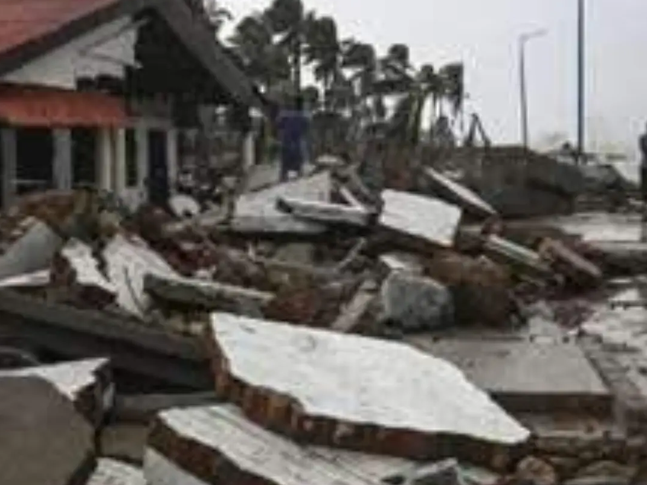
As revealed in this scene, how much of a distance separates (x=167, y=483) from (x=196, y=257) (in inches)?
243

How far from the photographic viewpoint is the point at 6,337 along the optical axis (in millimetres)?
7764

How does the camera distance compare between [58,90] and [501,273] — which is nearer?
[501,273]

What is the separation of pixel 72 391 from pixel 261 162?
2665 centimetres

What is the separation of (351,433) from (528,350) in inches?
151

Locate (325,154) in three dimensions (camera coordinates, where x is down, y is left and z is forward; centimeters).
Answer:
(-222, -6, 3114)

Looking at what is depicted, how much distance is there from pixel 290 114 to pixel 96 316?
1460 cm

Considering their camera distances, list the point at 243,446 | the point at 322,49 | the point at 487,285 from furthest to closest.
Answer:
the point at 322,49 > the point at 487,285 > the point at 243,446

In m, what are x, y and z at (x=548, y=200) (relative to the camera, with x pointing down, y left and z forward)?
(-0.77, -4.17, 23.21)

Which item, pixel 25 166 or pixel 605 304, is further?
pixel 25 166

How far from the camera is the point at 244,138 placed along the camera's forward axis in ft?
96.0

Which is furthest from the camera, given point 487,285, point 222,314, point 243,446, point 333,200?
point 333,200

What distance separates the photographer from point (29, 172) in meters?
18.4

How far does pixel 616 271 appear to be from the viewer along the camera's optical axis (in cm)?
1393

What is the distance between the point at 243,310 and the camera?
809 centimetres

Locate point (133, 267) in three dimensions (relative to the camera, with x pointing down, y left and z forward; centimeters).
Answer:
(19, 143, 927)

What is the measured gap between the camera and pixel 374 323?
9.04 m

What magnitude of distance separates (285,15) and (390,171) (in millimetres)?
33990

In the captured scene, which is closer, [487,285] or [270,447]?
[270,447]

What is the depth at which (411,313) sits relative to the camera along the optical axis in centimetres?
985

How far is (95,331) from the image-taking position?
294 inches

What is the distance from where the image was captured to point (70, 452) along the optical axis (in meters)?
5.09

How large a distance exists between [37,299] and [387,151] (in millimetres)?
17643
